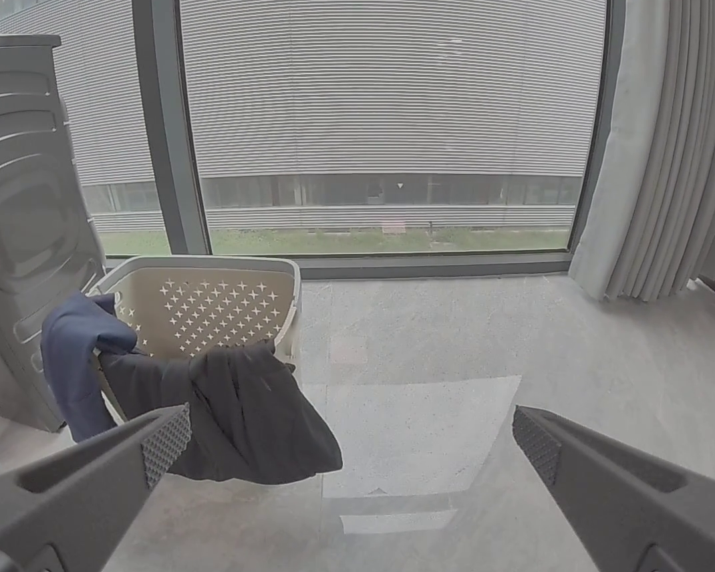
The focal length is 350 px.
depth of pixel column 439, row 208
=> around 119.4 centimetres
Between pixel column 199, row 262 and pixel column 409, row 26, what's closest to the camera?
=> pixel column 199, row 262
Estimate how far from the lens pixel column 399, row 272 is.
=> around 123.0 centimetres
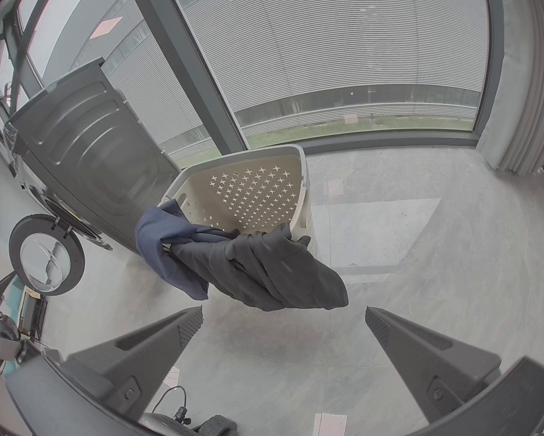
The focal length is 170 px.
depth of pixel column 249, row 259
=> around 25.6 centimetres
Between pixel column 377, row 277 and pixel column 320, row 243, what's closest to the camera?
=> pixel column 377, row 277
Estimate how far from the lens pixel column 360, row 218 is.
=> around 59.7 centimetres
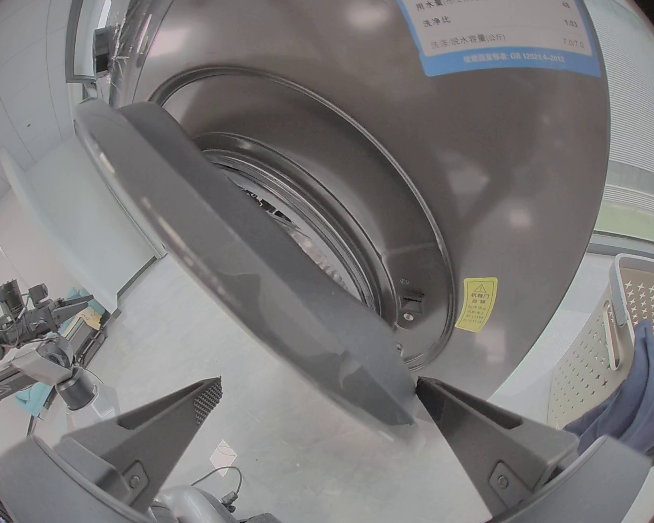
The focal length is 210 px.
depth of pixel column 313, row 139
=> around 10.2 centimetres
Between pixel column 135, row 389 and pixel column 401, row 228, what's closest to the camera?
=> pixel column 401, row 228
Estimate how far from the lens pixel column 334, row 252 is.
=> around 15.9 centimetres
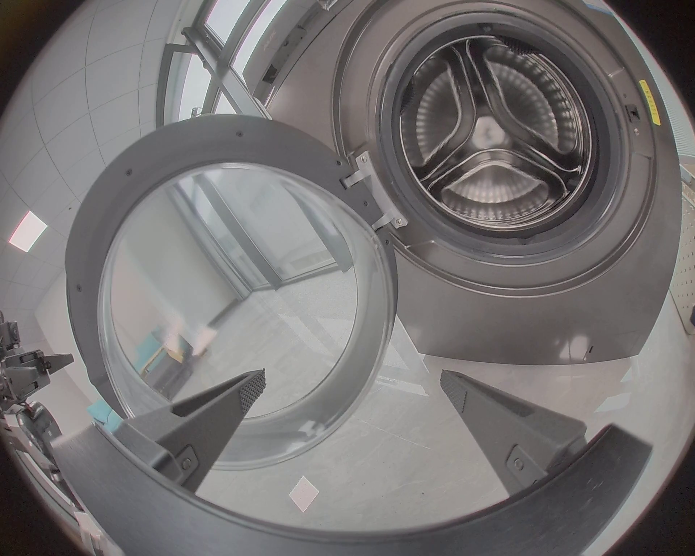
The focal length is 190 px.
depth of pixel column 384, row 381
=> around 51.9 centimetres
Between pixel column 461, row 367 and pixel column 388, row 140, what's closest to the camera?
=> pixel column 388, row 140
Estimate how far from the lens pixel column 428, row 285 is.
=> around 33.7 centimetres
